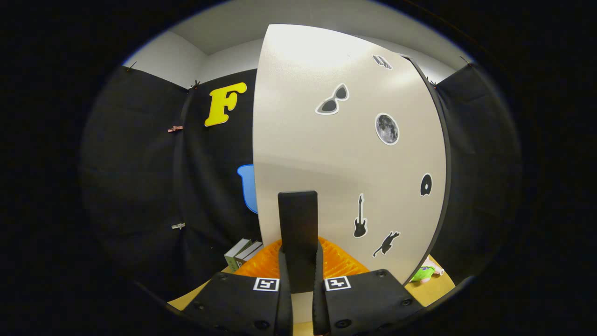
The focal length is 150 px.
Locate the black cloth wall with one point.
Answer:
(139, 186)

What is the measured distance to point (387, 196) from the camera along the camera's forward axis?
166 millimetres

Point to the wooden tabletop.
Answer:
(438, 284)

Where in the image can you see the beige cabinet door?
[327,154]
